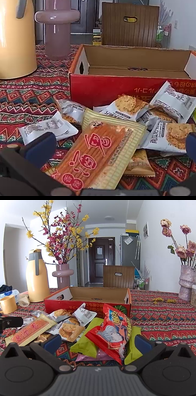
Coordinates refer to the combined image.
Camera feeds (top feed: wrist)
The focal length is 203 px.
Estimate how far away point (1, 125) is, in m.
0.301
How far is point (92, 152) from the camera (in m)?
0.237
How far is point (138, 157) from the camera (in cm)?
24.2
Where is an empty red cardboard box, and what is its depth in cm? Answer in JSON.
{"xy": [113, 90], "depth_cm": 36.2}
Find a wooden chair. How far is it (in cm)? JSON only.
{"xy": [129, 24], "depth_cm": 134.2}
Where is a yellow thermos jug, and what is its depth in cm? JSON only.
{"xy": [11, 22], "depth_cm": 41.9}
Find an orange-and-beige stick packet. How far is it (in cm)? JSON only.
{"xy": [97, 153], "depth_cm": 23.7}
